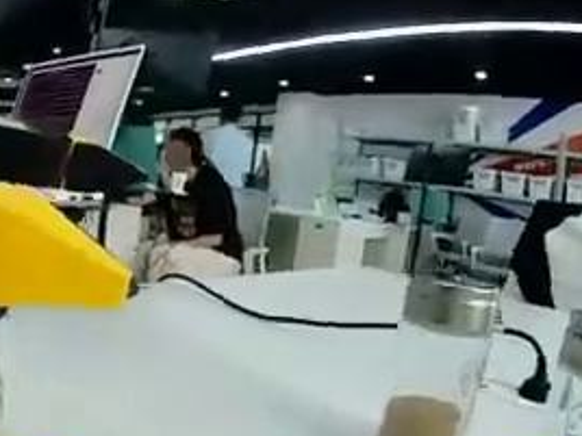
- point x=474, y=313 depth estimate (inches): 8.7
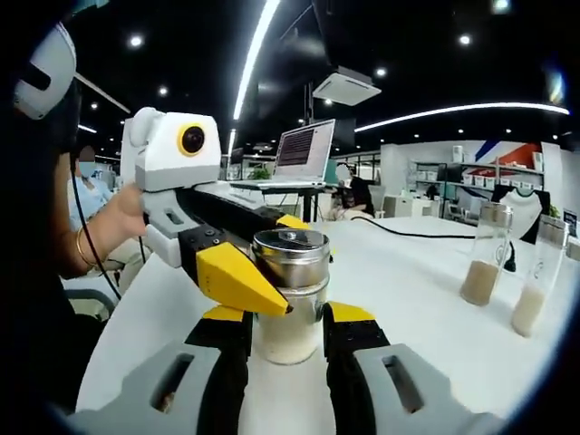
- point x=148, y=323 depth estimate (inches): 4.7
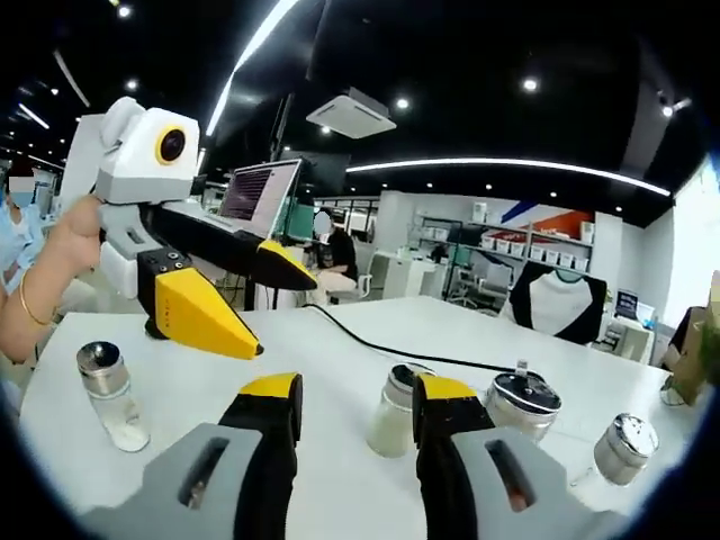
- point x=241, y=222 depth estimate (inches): 23.7
